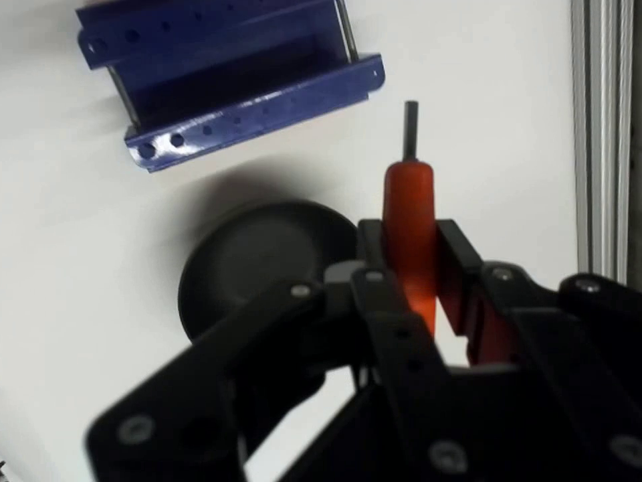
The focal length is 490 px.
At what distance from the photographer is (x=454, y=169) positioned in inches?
19.83

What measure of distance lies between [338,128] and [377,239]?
325mm

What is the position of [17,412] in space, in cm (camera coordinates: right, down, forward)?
(-29.0, 16.4, 48.0)

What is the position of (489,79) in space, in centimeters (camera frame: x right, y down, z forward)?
(16.8, -16.0, 48.2)

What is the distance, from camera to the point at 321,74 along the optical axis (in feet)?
1.28

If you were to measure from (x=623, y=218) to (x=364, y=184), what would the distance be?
1.046 ft

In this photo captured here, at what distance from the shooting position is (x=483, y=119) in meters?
0.49

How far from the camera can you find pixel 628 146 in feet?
1.73

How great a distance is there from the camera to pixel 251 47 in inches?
15.73

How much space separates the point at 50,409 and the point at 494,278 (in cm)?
50.2

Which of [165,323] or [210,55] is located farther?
[165,323]

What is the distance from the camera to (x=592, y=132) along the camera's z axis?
0.51 meters

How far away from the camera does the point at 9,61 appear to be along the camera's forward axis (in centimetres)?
39.4

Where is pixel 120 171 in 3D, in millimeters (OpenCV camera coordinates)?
(-176, -61, 436)

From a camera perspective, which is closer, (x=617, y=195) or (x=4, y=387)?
(x=4, y=387)

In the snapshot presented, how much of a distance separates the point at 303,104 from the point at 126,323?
26.9cm

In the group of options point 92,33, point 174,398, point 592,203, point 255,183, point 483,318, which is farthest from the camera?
point 592,203

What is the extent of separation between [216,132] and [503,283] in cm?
30.7

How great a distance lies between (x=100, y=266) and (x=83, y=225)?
41mm

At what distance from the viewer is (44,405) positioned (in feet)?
1.59

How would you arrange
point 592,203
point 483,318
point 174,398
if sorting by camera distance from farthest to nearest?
1. point 592,203
2. point 483,318
3. point 174,398

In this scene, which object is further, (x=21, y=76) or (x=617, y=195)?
(x=617, y=195)

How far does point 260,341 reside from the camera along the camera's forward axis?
3.99 inches
